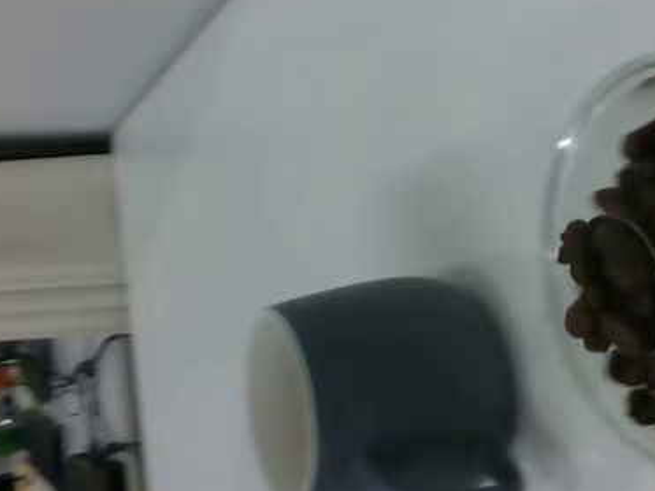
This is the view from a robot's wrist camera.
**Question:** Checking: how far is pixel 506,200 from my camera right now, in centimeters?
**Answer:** roughly 41.1 centimeters

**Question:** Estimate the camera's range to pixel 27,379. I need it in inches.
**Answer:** roughly 82.0 inches

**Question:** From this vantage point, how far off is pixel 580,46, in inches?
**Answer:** roughly 14.2 inches

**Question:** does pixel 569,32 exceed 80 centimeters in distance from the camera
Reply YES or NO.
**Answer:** NO

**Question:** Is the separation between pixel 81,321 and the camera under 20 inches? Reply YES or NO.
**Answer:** NO

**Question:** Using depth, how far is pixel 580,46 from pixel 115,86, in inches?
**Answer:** roughly 22.3 inches

